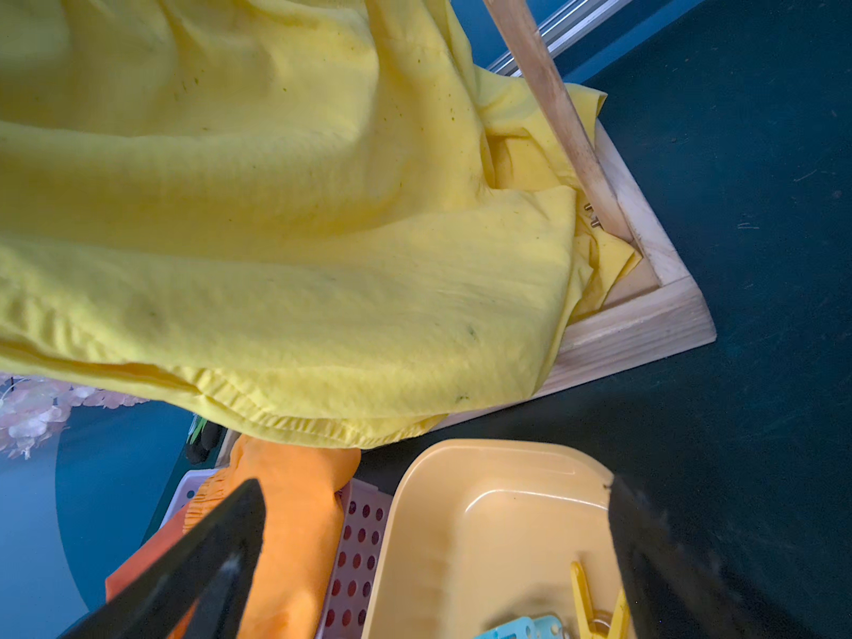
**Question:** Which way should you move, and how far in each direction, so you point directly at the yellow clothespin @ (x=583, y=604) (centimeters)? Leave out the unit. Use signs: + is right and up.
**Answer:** [8.5, -14.4]

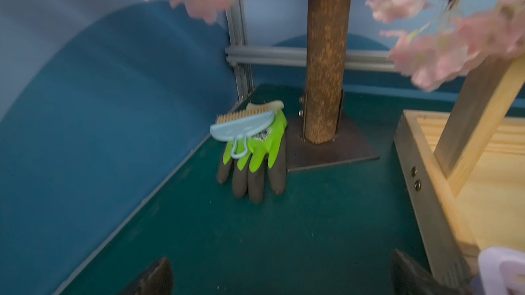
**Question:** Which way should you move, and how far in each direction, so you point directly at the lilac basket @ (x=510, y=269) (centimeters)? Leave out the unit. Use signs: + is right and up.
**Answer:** [13.4, -3.4]

